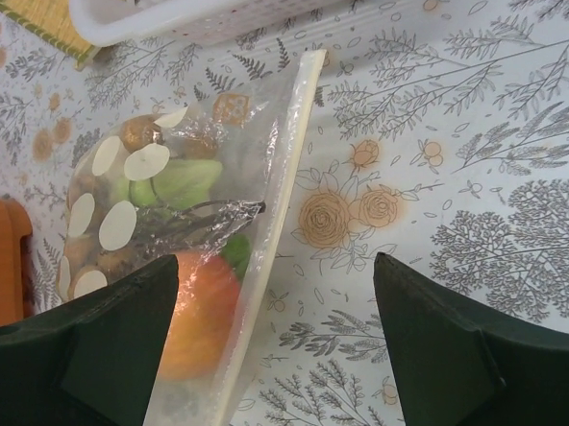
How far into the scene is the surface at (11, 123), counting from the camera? 47.7 centimeters
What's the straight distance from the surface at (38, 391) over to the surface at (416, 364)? 9.2 centimeters
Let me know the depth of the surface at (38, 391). 6.4 centimeters
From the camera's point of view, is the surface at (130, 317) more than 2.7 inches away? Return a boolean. true
